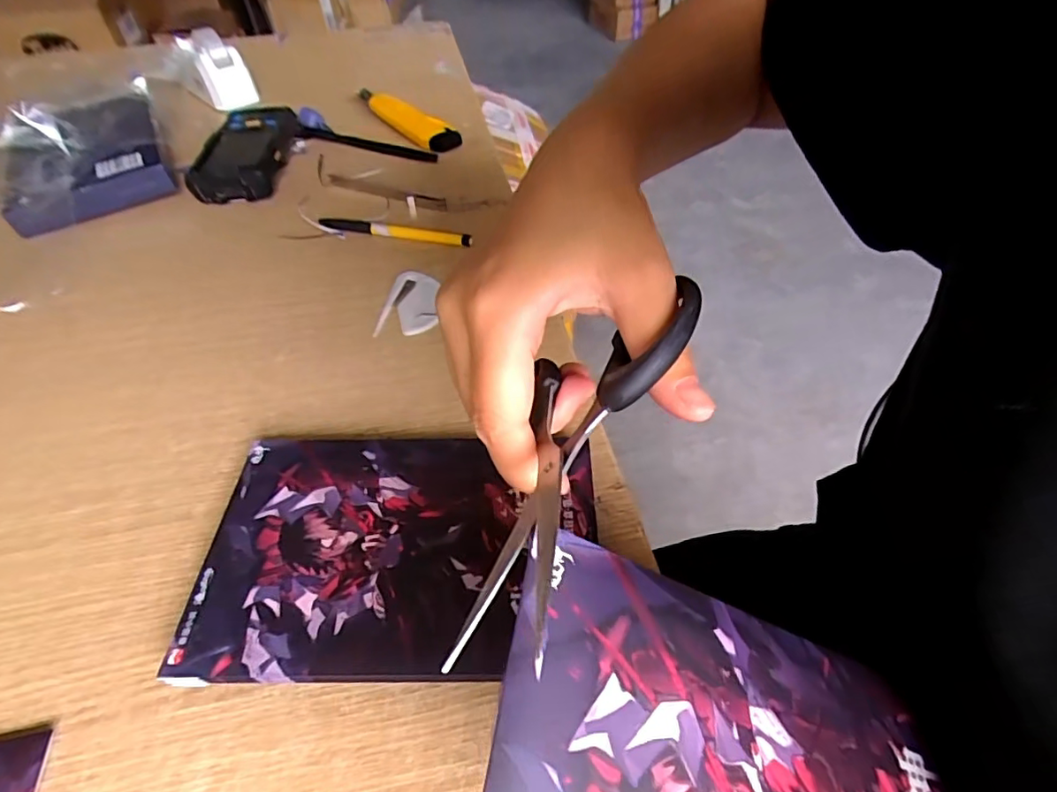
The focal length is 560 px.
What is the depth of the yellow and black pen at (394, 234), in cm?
47.5
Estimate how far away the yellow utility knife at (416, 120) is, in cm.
61.1
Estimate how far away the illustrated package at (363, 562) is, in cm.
27.7
